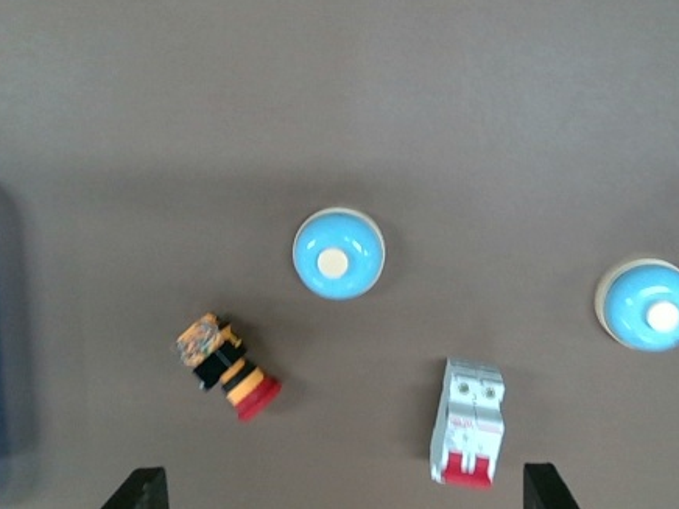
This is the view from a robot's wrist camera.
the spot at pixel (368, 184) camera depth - 16 inches
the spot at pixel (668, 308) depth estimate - 14 inches
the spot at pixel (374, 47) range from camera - 16 inches
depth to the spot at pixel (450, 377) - 16 inches
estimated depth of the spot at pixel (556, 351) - 17 inches
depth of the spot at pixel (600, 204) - 16 inches
